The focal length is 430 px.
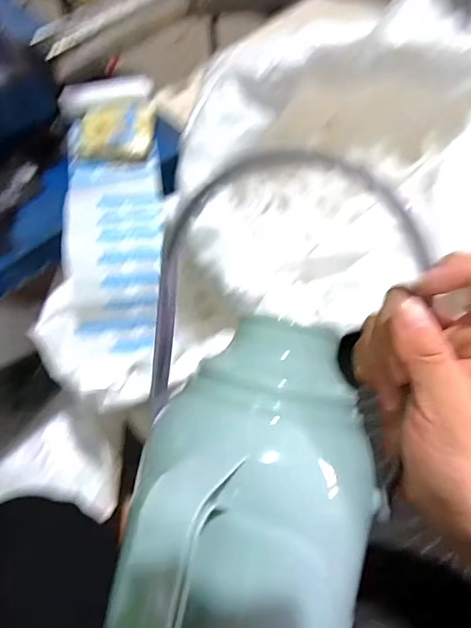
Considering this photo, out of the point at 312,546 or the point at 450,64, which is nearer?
the point at 312,546

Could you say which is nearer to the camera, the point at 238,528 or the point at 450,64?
the point at 238,528

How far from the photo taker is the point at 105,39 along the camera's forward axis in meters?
0.609

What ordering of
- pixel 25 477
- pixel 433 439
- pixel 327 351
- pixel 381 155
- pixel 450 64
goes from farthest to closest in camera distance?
pixel 25 477
pixel 381 155
pixel 450 64
pixel 327 351
pixel 433 439

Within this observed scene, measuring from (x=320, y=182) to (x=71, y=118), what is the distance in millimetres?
363

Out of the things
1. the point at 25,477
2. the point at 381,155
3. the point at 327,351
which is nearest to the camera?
the point at 327,351

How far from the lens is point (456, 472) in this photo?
0.201 metres

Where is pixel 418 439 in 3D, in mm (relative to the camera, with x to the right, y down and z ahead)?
(88, 60, 209)

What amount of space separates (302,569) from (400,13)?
845mm

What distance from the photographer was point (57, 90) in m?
0.597

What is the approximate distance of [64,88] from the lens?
604 millimetres

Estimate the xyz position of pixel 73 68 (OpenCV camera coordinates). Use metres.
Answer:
(-0.224, -0.340, 0.599)

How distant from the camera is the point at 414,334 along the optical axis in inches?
8.30

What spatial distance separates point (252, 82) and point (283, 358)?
0.339 meters

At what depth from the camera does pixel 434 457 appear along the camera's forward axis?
0.664ft

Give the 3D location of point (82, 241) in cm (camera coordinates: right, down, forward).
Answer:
(-17.5, -8.2, 49.5)

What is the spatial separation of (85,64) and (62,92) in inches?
2.01

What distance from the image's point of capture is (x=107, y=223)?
0.513 m

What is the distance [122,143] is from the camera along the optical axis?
55.6 centimetres

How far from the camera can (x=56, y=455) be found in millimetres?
853

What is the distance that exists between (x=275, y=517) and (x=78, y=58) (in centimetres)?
64.0

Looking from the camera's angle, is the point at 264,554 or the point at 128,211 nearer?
the point at 264,554
